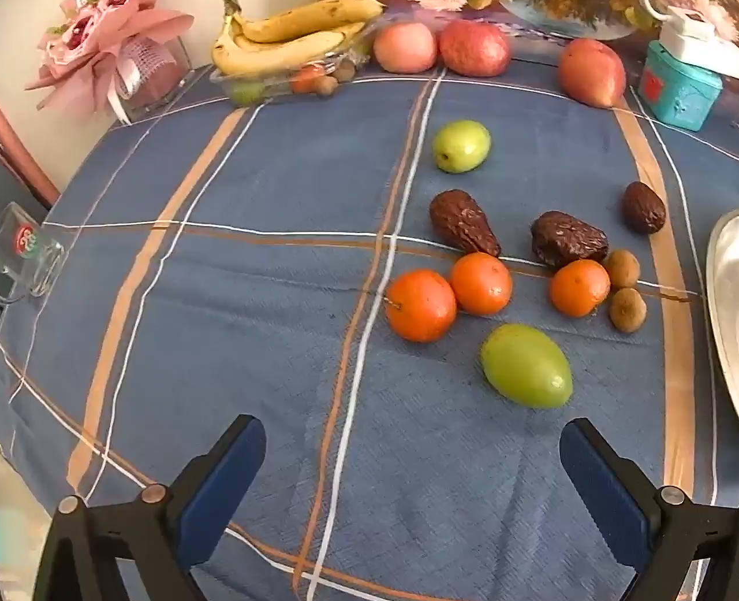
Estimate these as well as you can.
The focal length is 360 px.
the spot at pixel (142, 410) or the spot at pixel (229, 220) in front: The spot at pixel (142, 410).
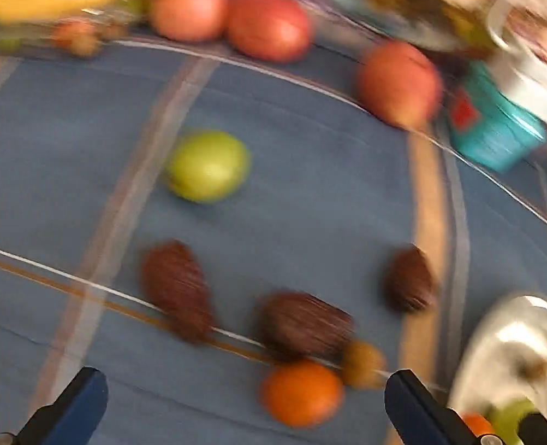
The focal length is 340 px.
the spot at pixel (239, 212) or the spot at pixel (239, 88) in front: The spot at pixel (239, 212).
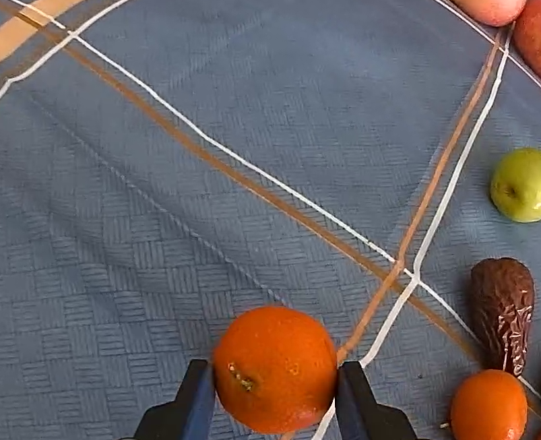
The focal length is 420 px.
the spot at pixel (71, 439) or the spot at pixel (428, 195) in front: The spot at pixel (71, 439).
